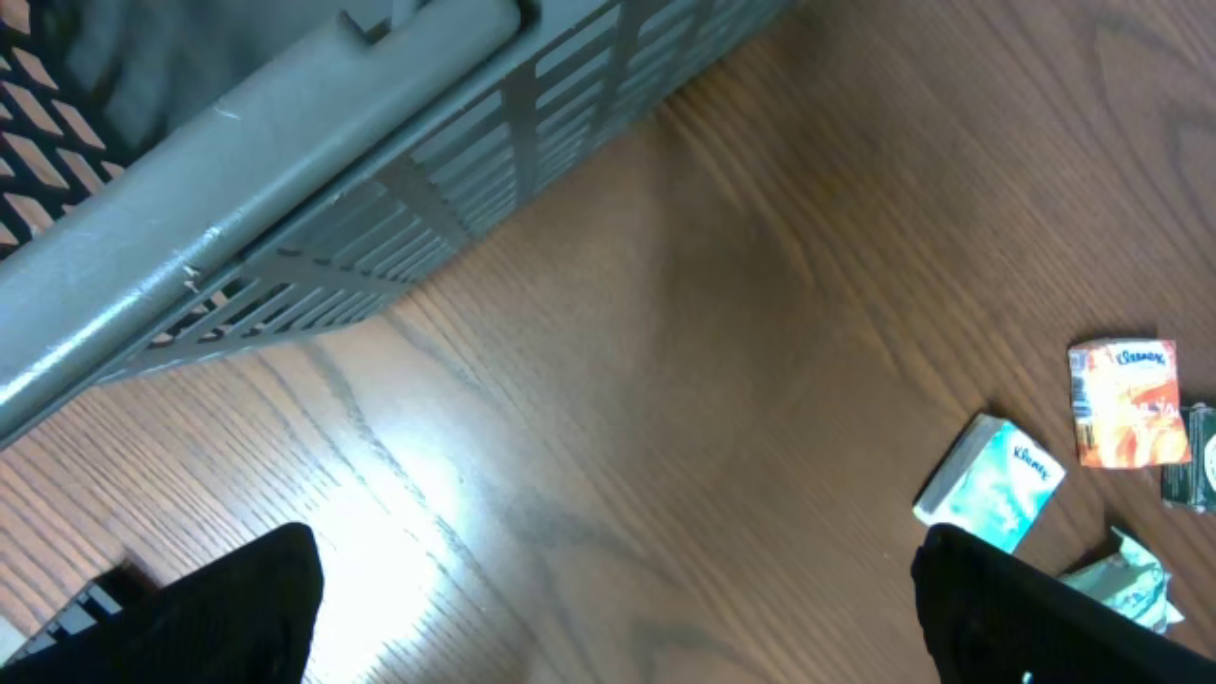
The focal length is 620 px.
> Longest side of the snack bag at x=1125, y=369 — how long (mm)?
About 73 mm, I think.
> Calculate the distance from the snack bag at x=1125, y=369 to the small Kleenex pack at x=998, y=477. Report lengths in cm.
I get 10.0 cm.
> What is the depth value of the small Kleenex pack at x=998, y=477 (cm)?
Approximately 34.7 cm.
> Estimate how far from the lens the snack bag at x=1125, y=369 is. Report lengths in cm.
That's 35.3 cm.
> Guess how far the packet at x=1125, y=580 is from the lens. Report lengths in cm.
It's roughly 35.6 cm from the lens.
